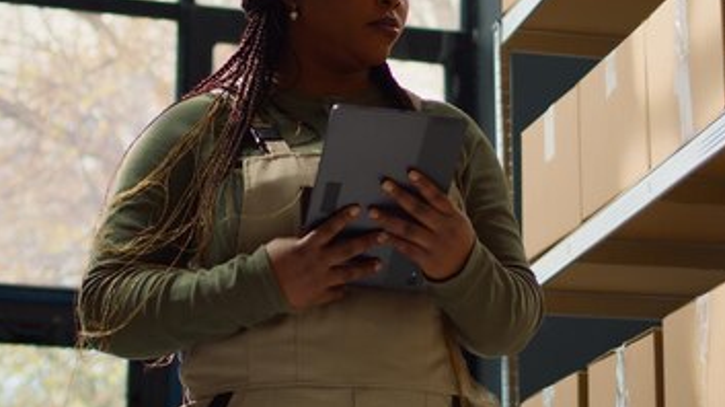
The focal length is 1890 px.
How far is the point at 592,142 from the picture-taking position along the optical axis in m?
3.33

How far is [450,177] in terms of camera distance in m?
1.91

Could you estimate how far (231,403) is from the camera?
75.9 inches

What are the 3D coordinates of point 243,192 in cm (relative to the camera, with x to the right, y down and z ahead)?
(-13, -1, 201)

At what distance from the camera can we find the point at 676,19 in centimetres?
301

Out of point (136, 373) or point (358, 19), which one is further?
point (136, 373)

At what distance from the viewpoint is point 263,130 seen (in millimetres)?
2065

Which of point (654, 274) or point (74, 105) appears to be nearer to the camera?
point (654, 274)

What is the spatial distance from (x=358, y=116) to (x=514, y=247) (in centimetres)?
34

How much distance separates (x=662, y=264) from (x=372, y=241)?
1747 mm

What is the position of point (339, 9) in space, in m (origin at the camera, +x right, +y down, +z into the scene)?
(-0.02, -0.21, 2.06)

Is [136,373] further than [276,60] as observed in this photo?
Yes

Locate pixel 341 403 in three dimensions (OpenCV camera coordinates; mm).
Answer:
(-21, 200, 1896)

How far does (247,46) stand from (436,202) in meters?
0.37

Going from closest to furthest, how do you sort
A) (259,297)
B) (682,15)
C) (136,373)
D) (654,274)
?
(259,297) < (682,15) < (654,274) < (136,373)

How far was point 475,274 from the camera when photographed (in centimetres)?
191

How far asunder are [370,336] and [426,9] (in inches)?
146

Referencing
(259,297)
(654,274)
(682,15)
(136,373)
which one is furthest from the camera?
(136,373)

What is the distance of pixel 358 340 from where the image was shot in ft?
6.29

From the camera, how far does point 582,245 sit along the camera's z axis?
3.36 metres

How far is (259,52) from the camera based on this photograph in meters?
2.13

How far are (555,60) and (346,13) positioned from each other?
131 inches

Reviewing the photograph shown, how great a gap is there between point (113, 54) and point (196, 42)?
23cm
